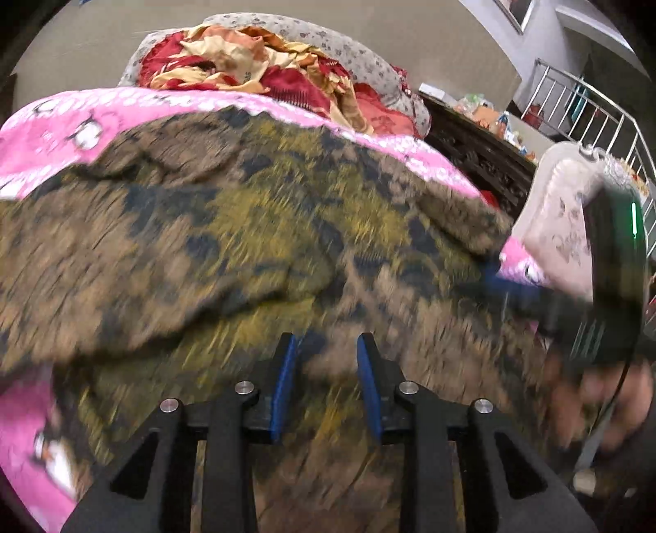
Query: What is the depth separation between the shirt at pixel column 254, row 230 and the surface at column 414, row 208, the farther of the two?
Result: 12.7cm
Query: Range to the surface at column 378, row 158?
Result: 31.9cm
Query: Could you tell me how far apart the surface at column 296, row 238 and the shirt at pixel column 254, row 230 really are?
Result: 3.2cm
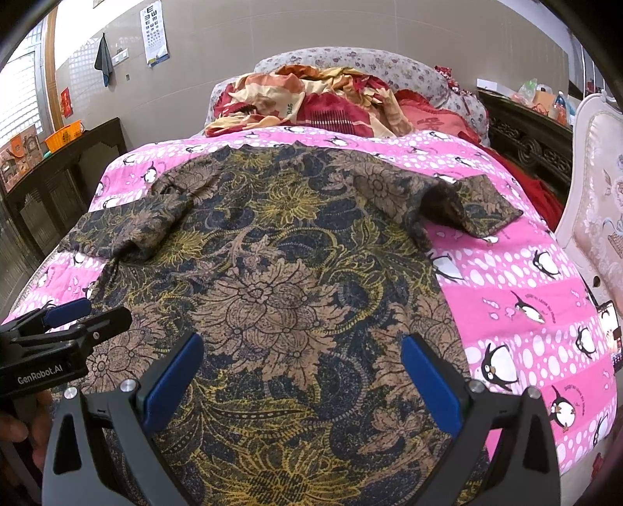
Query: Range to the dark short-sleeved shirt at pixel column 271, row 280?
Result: 23.3cm
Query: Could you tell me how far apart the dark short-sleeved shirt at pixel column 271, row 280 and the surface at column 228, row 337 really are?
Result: 7.1cm
